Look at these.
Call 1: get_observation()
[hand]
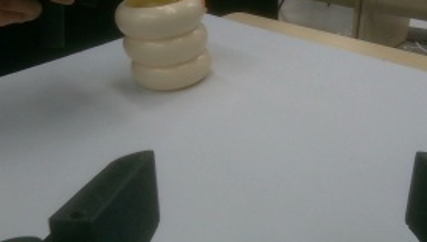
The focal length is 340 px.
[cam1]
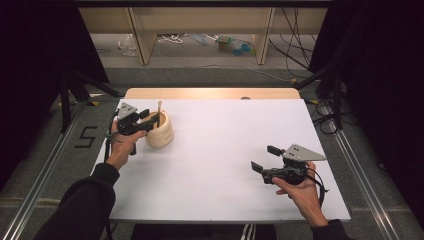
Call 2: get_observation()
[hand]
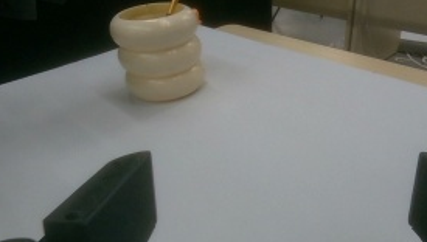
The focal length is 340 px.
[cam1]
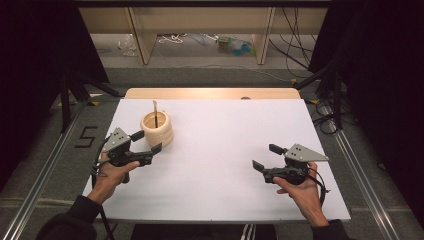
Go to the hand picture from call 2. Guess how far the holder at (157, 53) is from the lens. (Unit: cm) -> 39.7cm, roughly.
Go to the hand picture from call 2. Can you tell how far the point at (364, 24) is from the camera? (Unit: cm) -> The point at (364, 24) sits about 167.2cm away.
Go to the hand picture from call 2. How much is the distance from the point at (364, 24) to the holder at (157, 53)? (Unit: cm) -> Looks like 157.5cm.
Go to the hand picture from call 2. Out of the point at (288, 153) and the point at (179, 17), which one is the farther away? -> The point at (179, 17) is farther.
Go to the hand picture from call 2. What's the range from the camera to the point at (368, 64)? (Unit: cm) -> About 49.8cm from the camera.
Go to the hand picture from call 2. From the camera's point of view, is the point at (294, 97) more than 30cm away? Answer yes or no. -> yes
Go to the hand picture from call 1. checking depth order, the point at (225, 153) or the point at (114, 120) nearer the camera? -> The point at (225, 153) is in front.
